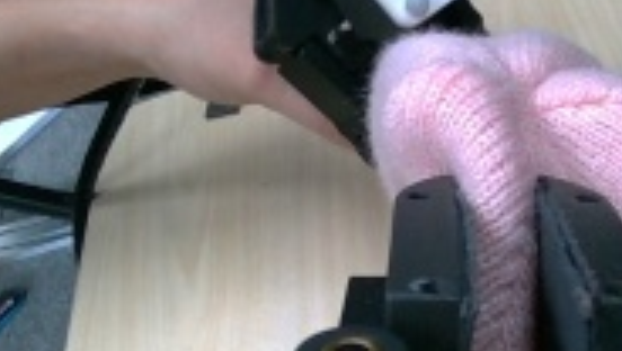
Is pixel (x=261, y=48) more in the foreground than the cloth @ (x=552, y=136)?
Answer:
no
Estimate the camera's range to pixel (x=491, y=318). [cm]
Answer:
9.2 centimetres
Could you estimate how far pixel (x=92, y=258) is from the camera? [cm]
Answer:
41.7 centimetres
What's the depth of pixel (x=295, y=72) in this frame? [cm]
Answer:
25.1 centimetres
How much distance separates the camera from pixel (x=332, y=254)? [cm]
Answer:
35.5 centimetres
